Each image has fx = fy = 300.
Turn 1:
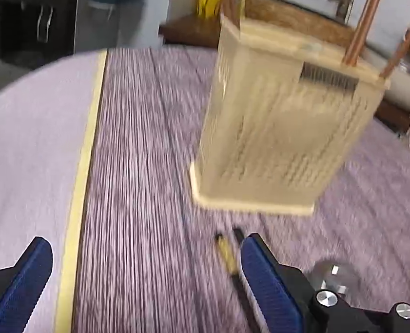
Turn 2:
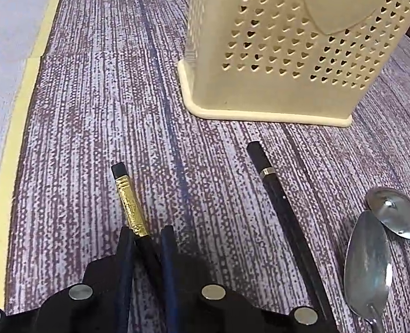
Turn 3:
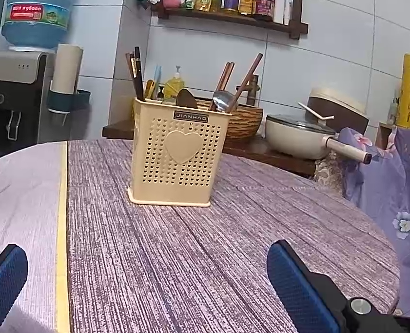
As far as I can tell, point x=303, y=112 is 143 centimetres from the camera.
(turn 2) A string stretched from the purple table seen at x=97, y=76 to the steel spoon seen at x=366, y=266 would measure 20 centimetres.
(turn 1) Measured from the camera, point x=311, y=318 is 7 centimetres away.
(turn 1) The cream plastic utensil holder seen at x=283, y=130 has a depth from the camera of 22 centimetres.
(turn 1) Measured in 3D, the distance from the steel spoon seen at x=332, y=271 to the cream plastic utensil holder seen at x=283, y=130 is 13 centimetres.
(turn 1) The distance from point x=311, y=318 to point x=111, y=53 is 53 centimetres.
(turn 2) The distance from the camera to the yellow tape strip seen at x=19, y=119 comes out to 15 centimetres.
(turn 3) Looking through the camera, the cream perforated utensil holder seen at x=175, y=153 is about 44 centimetres away.
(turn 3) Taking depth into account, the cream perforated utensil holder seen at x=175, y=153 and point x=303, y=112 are 115 centimetres apart.
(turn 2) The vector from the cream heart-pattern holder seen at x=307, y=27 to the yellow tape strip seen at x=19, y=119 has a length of 17 centimetres.
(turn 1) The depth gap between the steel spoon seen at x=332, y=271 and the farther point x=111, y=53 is 26 centimetres.
